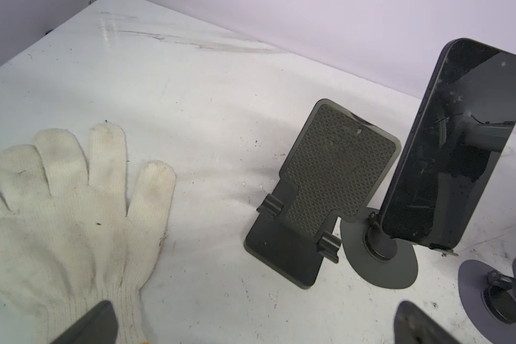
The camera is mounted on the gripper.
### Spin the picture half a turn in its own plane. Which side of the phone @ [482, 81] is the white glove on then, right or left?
Right.

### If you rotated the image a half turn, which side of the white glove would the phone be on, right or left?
Left.

